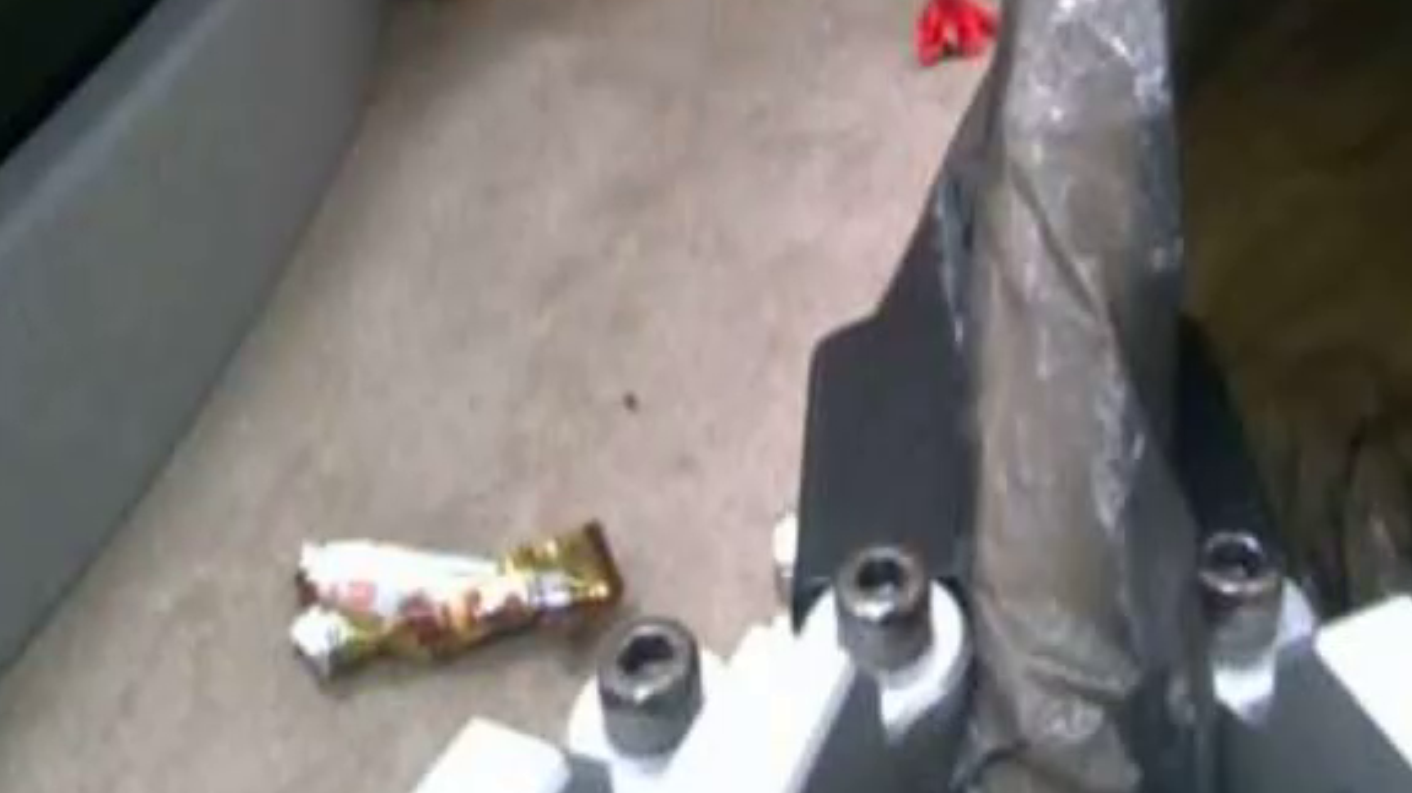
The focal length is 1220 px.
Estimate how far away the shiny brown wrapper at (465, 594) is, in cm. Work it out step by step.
Actual size ≈ 18.3 cm
Edge pixels: (297, 613), (620, 577)
Size in the image = sqrt((620 - 297)^2 + (613 - 577)^2) = 325 px
Depth = focal length * actual size / size in the image = 1220 * 18.3 / 325 = 68.7 cm
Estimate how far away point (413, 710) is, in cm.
67.6
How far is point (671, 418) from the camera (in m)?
0.847
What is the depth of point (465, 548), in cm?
76.7
